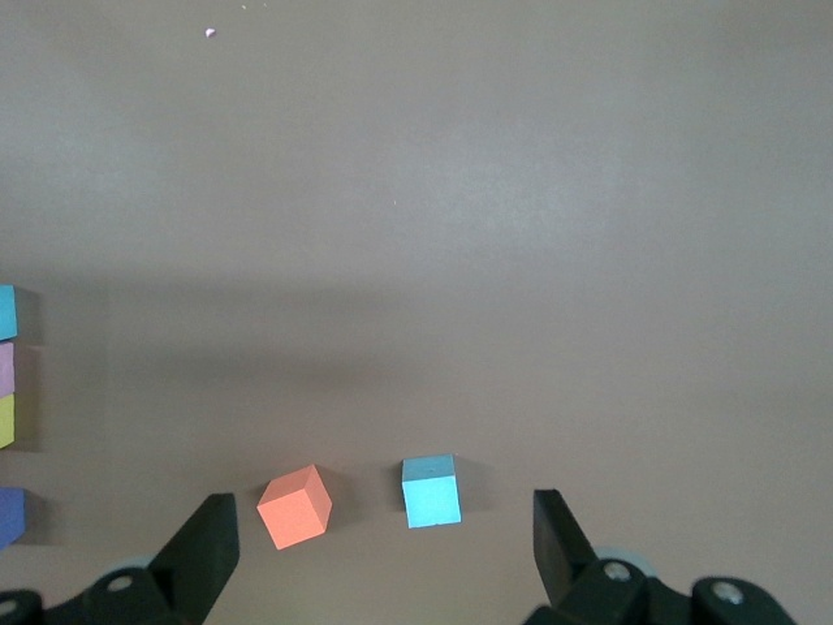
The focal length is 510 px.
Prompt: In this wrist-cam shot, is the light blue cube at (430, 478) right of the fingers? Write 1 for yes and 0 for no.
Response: 1

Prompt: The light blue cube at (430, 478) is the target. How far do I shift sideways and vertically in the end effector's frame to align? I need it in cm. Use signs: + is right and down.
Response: 3, 17

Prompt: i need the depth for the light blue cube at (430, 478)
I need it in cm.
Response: 57

